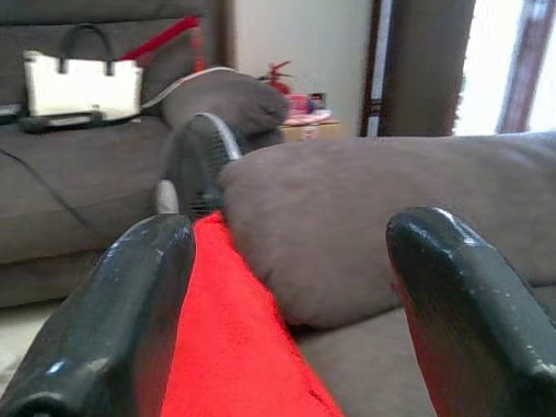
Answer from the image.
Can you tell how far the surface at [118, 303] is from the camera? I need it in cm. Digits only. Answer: 6.3
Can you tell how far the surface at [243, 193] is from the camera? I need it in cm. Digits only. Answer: 54.8
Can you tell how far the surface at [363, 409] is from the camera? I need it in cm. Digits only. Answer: 40.2
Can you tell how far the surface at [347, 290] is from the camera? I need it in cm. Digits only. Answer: 48.8
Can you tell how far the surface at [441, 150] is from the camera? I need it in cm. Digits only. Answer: 62.8
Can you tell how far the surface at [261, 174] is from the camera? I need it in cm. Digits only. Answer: 55.2
